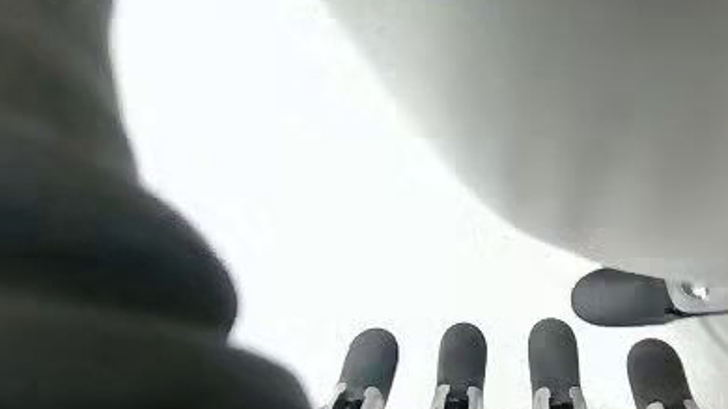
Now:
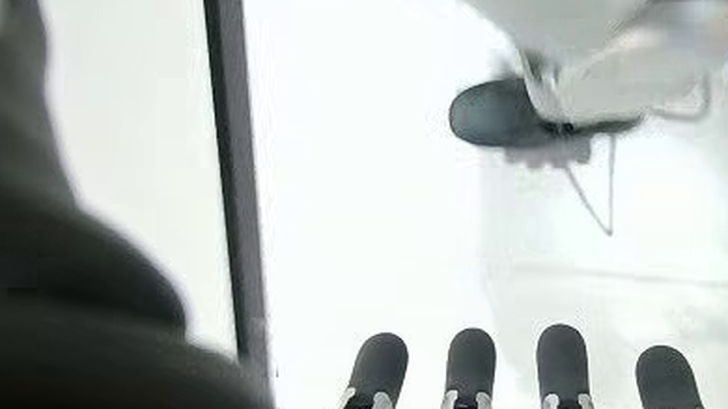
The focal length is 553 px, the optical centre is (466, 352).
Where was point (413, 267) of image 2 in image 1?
[384, 166]
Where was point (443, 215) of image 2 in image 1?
[402, 115]
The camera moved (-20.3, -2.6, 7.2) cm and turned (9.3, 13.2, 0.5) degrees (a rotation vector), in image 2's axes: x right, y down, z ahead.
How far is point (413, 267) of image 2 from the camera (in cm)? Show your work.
Match in image 1: (384, 166)
Lens distortion: small
With the camera's turn undone = (384, 166) rotated by (-9.3, -13.2, -0.5) degrees = (252, 255)
Shift in x = 252 - 413 = -161 px
Pixels from centre = 252 - 466 = -214 px
Depth = (focal length * move right - pixels from centre * move ahead) / shift = (553 * (-20.3) - (-214) * 7.2) / (-161) = (-11225.9 - (-1540.8)) / (-161) = -9685.1 / (-161) = 60.2 cm
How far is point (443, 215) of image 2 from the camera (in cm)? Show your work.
Match in image 1: (402, 115)
Lens distortion: small
With the camera's turn undone = (402, 115) rotated by (-9.3, -13.2, -0.5) degrees = (272, 207)
Shift in x = 272 - 443 = -171 px
Pixels from centre = 272 - 466 = -194 px
Depth = (focal length * move right - pixels from centre * move ahead) / shift = (553 * (-20.3) - (-194) * 7.2) / (-171) = (-11225.9 - (-1396.8)) / (-171) = -9829.1 / (-171) = 57.5 cm
